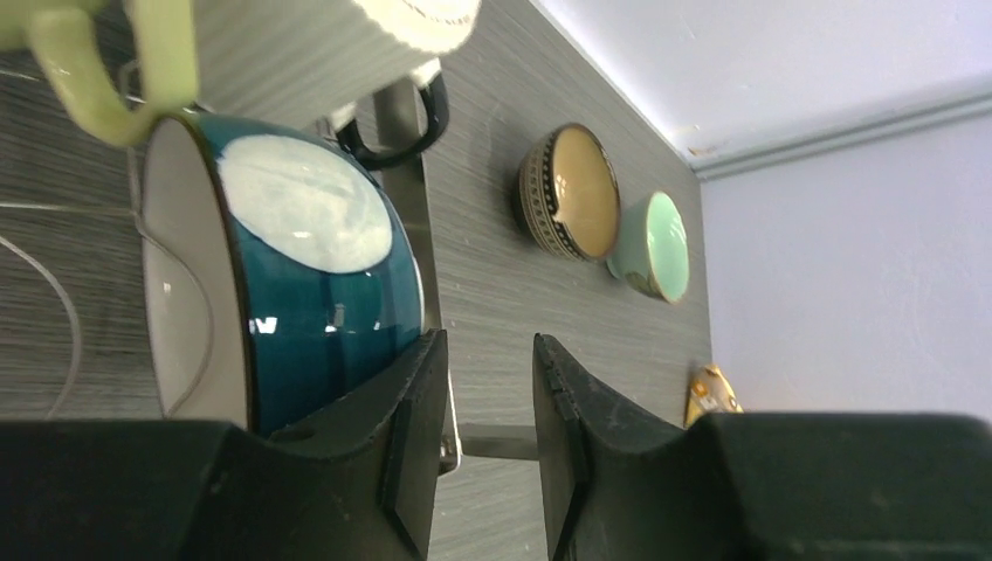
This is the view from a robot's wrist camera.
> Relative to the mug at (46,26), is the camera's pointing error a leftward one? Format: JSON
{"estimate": "no"}
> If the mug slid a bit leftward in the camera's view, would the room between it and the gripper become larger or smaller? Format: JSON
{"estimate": "larger"}
